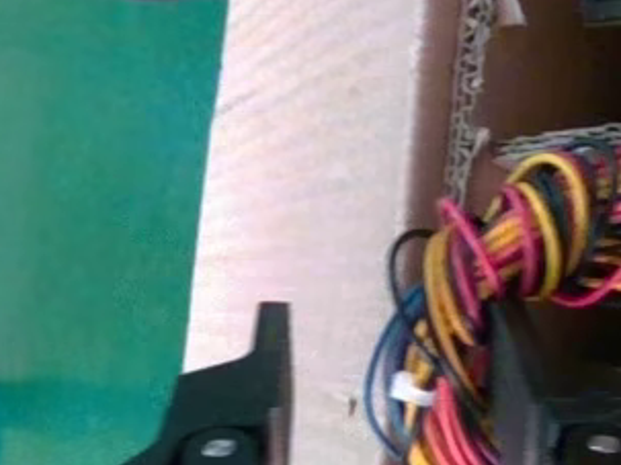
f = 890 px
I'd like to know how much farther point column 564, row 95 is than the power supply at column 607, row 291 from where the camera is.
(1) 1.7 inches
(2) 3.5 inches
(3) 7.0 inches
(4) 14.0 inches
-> (1) 1.7 inches
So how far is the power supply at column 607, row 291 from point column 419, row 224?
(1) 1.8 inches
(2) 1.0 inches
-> (1) 1.8 inches
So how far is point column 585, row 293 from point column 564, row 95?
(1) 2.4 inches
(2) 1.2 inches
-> (1) 2.4 inches
